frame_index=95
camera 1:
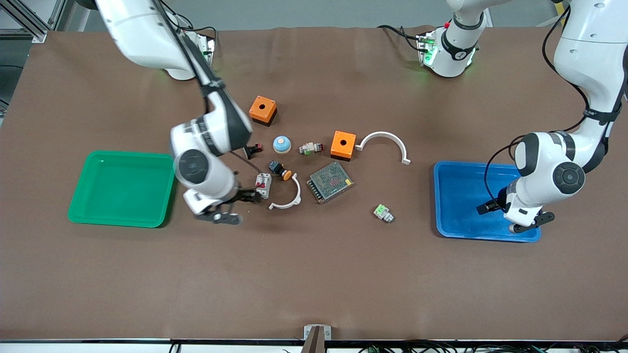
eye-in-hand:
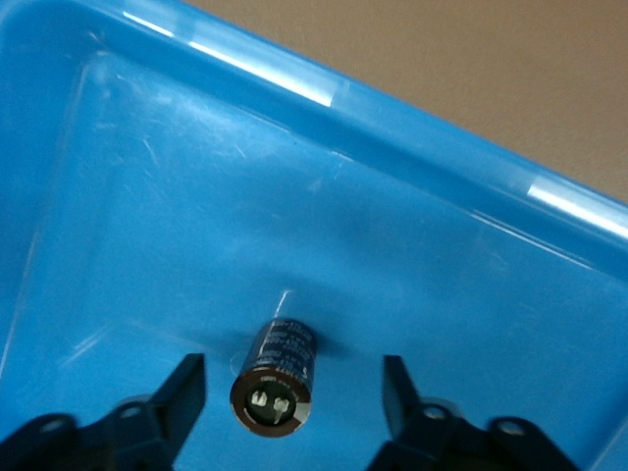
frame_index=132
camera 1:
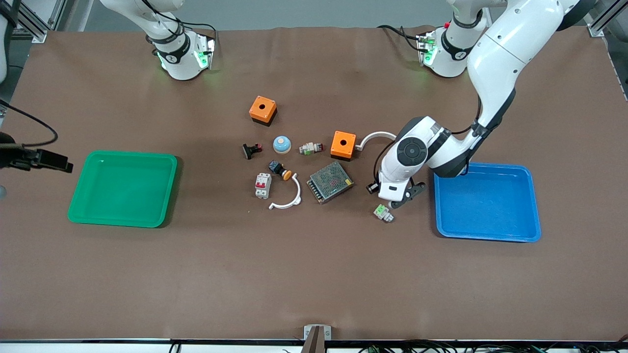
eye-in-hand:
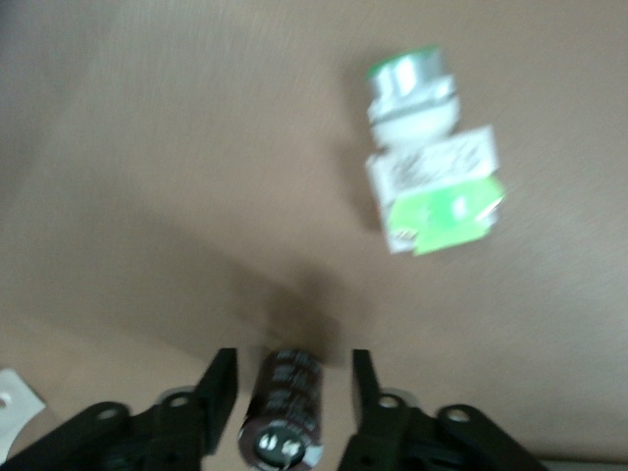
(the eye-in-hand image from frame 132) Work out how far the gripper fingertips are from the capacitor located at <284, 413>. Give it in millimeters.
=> 31
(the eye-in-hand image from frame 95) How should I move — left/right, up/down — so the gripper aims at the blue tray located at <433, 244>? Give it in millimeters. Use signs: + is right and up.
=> +61, +60
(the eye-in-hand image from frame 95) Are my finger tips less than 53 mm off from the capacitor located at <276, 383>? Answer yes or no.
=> Yes.
